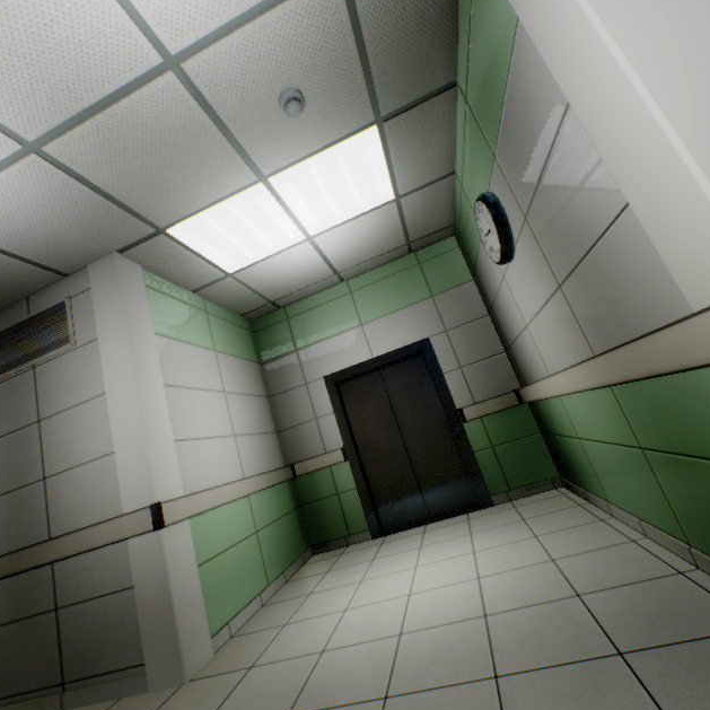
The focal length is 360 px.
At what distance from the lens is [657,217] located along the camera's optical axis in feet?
3.96

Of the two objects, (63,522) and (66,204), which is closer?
(66,204)

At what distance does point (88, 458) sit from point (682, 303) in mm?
3776

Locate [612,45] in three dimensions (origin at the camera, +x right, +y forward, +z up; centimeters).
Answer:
(81, 113, 97)

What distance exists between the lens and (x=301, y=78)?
2235mm

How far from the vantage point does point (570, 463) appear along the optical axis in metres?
3.42

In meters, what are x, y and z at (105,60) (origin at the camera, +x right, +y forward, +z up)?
(-1.28, 1.84, 1.51)

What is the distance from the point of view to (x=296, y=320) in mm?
5179

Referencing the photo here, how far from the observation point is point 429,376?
15.4 feet

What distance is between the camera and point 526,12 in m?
1.48

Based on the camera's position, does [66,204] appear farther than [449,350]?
No

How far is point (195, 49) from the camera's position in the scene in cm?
193

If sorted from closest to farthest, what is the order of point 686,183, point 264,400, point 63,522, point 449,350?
point 686,183 → point 63,522 → point 449,350 → point 264,400

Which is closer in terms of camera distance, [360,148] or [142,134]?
[142,134]

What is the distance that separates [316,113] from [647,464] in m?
2.97

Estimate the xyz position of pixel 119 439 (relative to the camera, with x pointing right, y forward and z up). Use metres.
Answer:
(-1.83, 2.79, -0.66)

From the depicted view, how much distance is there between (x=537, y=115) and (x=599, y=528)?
108 inches

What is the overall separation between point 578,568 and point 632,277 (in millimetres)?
1770

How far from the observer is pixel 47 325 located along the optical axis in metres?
3.21

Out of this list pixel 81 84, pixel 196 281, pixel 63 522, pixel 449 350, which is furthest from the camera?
pixel 449 350

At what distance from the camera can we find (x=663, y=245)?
4.03 feet

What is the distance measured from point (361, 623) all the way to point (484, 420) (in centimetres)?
265

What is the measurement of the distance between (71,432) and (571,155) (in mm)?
3858
